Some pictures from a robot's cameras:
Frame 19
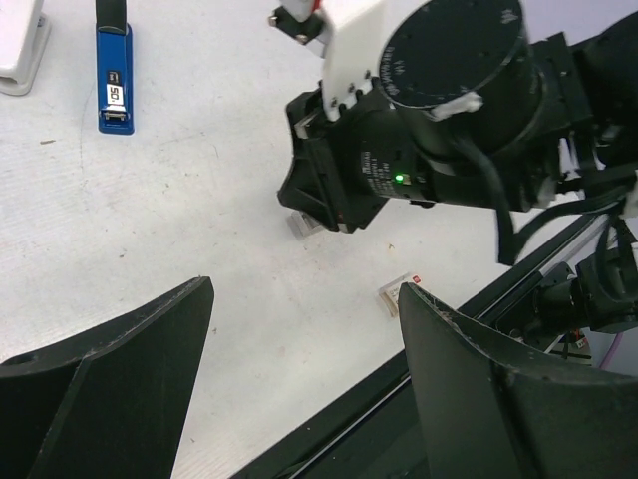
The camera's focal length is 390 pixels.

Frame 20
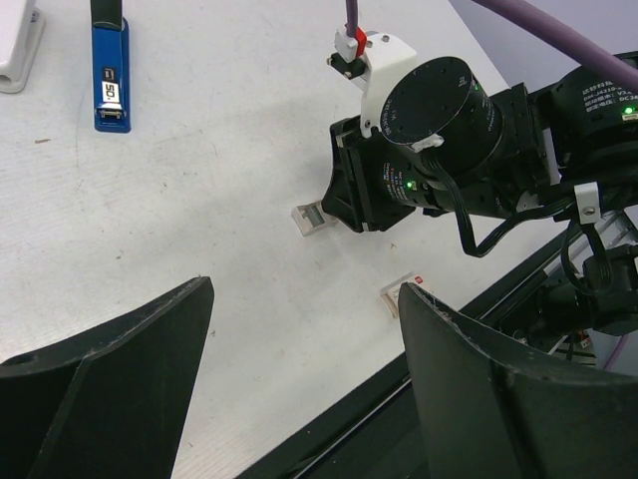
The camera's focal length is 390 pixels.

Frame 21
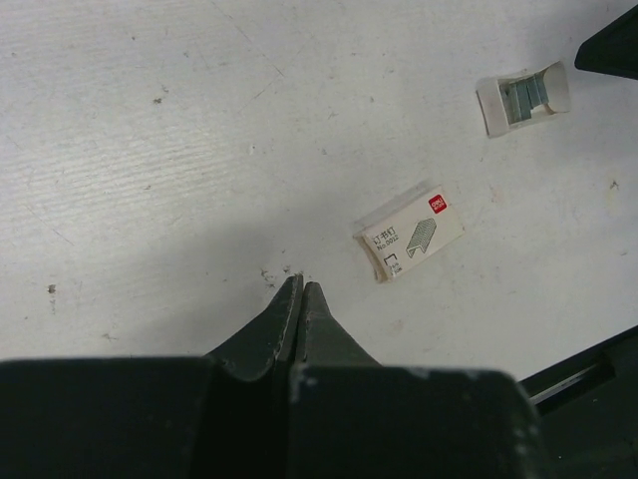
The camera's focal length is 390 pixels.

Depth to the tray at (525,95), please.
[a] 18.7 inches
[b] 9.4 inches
b
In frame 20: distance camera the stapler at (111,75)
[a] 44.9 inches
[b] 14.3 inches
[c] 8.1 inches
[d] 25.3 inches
b
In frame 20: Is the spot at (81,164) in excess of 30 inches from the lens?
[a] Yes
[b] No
b
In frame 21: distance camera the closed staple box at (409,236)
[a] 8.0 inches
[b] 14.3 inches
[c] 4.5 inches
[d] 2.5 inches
a
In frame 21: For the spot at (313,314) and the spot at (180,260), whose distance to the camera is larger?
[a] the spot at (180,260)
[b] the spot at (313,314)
a
